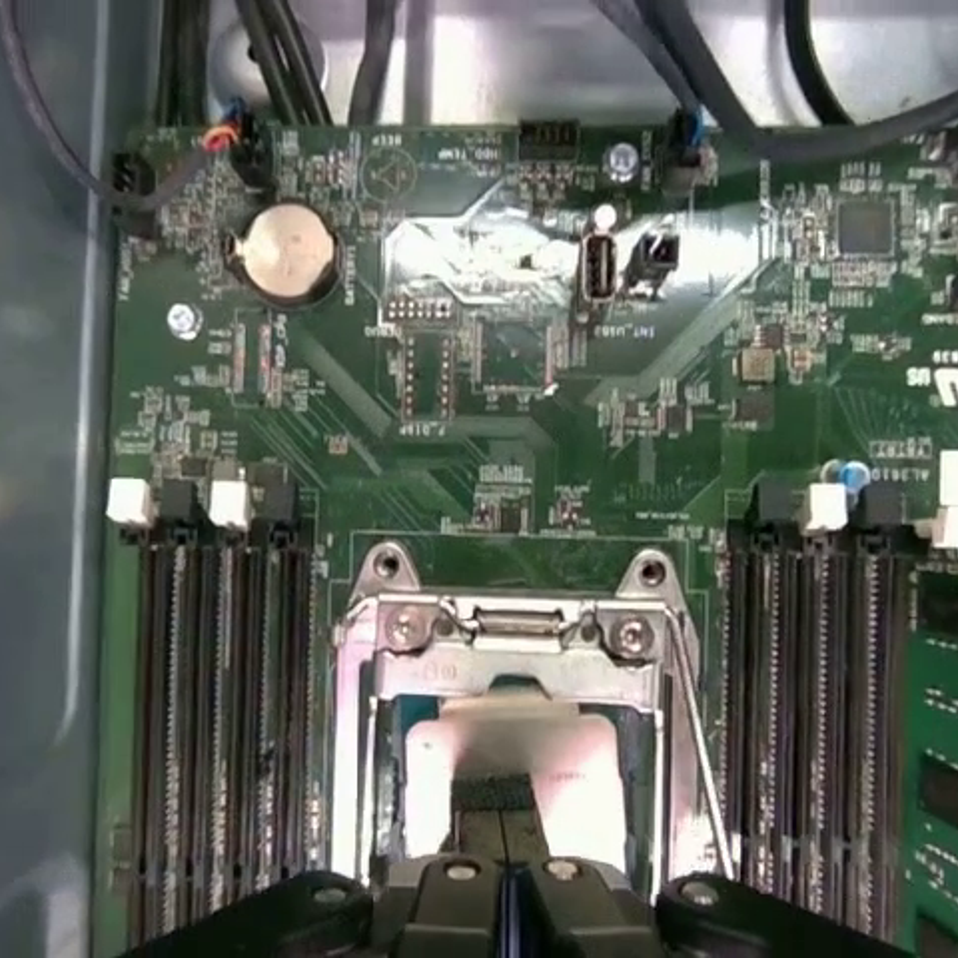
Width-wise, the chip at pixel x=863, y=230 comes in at 1.2 centimetres.
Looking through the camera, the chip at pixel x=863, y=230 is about 16.7 centimetres away.
